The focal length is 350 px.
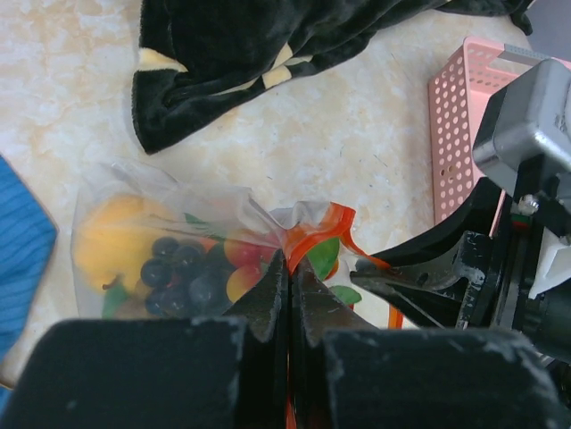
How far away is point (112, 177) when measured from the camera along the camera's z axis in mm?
365

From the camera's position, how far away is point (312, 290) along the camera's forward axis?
0.10 meters

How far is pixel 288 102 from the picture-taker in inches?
17.26

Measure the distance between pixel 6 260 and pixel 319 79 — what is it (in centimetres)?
40.0

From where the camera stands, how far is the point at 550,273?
0.13 metres

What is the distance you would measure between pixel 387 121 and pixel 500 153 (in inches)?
15.17

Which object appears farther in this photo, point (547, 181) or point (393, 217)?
point (393, 217)

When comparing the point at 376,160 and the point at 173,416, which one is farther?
the point at 376,160

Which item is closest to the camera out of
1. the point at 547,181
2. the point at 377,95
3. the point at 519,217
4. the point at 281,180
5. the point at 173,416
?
the point at 173,416

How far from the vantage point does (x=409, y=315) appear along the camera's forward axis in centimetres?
23.0

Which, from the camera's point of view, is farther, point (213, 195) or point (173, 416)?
point (213, 195)

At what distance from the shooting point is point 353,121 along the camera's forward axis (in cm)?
45.9

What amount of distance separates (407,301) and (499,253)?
85 millimetres

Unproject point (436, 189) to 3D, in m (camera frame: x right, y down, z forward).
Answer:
(0.197, -0.034, 0.466)

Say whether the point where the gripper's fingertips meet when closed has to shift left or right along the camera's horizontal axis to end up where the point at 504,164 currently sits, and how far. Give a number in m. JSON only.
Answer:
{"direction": "right", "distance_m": 0.068}

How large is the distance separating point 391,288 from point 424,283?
1.56 inches

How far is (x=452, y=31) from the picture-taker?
540 mm

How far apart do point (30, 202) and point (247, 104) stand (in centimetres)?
25.1

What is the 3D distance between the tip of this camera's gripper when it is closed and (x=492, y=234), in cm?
9.5

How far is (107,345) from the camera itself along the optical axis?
0.108 ft

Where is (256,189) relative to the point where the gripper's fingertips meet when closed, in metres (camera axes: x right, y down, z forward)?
(-0.040, -0.048, 0.257)

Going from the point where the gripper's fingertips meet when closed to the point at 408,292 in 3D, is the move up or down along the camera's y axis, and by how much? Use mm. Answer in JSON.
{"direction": "down", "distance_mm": 29}

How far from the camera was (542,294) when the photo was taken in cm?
13.8

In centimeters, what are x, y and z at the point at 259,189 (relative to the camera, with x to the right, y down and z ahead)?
(-3.6, -3.0, 40.7)

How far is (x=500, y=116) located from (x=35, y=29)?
46.1 cm

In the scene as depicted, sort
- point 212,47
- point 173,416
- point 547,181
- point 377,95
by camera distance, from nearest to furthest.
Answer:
point 173,416 → point 547,181 → point 212,47 → point 377,95

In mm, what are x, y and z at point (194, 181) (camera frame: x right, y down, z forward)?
(-107, -37, 388)
